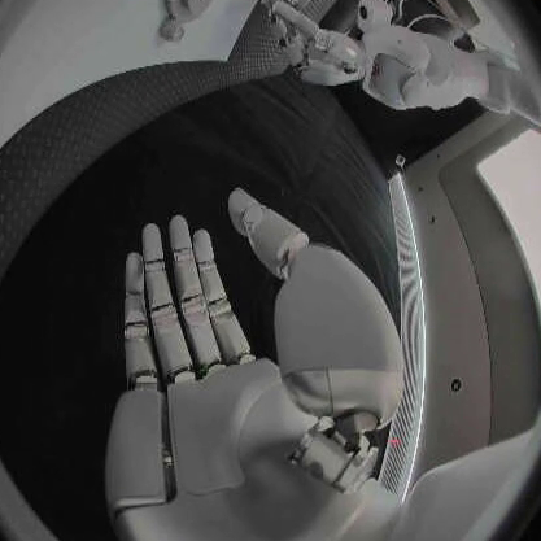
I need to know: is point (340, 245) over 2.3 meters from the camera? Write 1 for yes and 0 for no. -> 0
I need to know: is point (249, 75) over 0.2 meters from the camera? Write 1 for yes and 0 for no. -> 1
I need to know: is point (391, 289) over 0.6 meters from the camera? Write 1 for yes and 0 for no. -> 1
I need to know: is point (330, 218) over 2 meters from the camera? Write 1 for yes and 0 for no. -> 0
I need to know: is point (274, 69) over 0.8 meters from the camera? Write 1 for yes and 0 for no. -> 0
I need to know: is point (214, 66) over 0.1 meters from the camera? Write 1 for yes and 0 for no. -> 1
